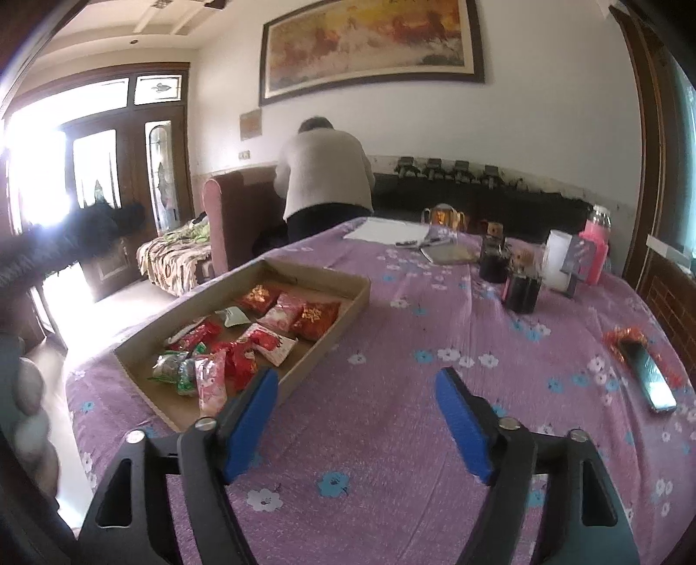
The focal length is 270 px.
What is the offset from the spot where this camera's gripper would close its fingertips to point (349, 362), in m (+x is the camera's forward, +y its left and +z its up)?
(0.151, 0.006, -0.030)

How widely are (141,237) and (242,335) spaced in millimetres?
3004

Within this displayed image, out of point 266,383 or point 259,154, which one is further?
point 259,154

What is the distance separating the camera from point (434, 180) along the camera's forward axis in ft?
4.771

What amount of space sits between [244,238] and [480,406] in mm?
1517

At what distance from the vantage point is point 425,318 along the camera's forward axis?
0.347 m

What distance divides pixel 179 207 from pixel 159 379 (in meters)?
3.285

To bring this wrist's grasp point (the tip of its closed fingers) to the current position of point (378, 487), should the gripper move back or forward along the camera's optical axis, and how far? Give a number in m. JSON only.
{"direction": "forward", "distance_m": 0.030}

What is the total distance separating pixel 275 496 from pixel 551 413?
262mm

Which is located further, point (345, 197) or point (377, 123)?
point (377, 123)

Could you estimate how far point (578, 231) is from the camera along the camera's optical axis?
1.099 m

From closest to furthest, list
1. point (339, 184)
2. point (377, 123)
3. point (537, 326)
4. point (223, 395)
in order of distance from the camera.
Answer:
1. point (223, 395)
2. point (537, 326)
3. point (339, 184)
4. point (377, 123)

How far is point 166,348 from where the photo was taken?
275mm

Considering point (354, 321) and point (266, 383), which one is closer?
point (266, 383)

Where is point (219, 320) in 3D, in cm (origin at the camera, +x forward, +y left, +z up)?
(33.0, 18.2, -2.9)

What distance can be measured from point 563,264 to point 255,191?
4.715 ft

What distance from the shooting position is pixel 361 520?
0.135 metres

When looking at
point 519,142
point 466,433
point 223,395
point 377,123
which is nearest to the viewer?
point 466,433

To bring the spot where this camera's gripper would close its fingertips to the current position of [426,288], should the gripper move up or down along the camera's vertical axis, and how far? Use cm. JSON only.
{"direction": "up", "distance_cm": 5.3}

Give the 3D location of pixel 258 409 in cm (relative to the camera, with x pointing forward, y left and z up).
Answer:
(8.8, 3.5, -4.1)

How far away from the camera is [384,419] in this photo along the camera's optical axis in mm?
216

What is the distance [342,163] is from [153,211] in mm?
2640

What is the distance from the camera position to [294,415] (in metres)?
0.217

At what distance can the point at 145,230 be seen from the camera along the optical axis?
2.248 meters

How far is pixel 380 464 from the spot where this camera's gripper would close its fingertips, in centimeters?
10.4

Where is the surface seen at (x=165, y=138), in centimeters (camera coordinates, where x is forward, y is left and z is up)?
(208.9, 218.3, 186.1)

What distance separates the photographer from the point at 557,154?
1.108m
